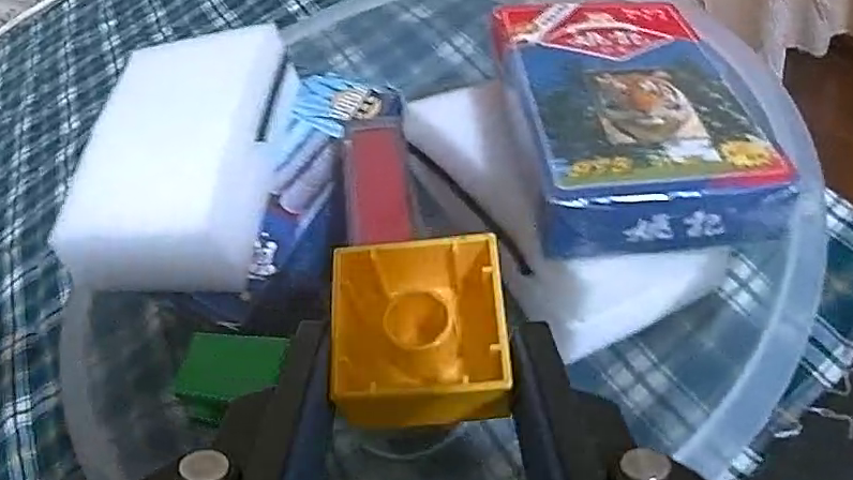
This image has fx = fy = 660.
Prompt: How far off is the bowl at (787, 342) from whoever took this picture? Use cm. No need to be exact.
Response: 12 centimetres

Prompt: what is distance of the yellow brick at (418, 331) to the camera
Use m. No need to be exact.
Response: 0.12 metres

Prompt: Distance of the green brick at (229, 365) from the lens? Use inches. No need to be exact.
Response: 6 inches

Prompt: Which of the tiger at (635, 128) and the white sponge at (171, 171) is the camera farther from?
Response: the white sponge

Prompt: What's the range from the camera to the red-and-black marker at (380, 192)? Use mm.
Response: 183 millimetres

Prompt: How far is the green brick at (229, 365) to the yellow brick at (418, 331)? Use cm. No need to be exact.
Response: 7 centimetres

